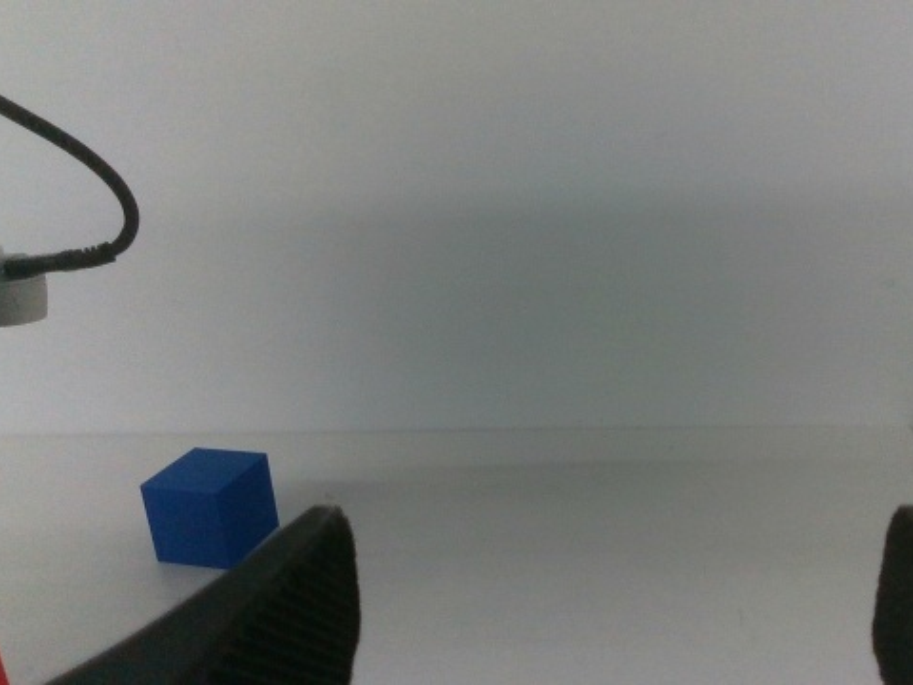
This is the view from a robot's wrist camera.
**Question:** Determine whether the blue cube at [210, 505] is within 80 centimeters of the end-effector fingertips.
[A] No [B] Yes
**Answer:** B

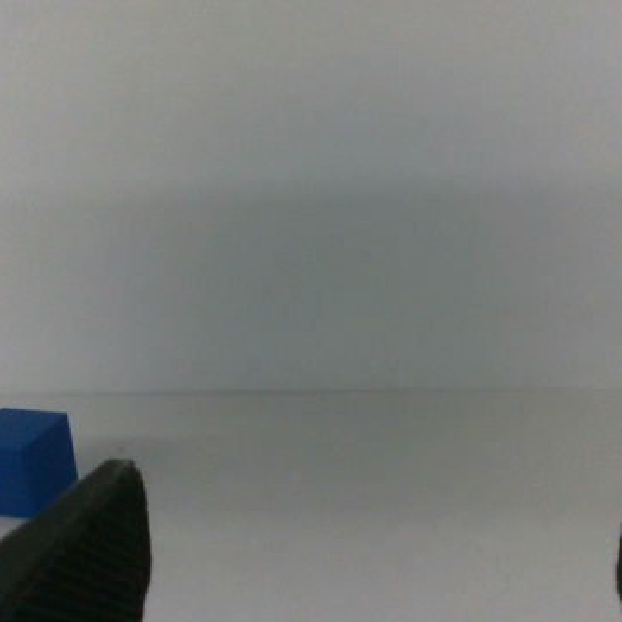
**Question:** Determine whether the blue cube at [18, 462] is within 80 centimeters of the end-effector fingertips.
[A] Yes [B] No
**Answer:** A

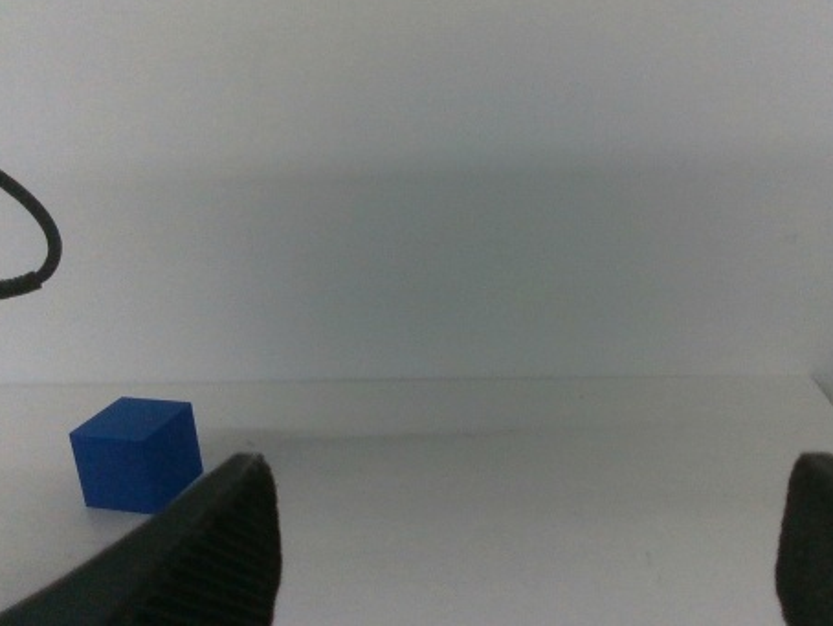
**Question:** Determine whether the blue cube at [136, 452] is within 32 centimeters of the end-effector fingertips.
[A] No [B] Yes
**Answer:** A

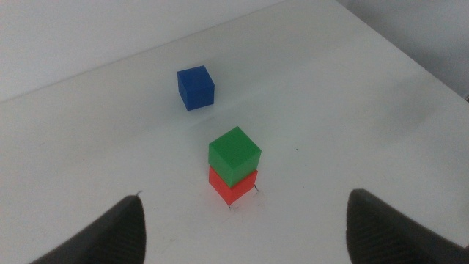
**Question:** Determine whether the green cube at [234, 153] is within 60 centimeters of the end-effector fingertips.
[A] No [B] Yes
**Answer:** B

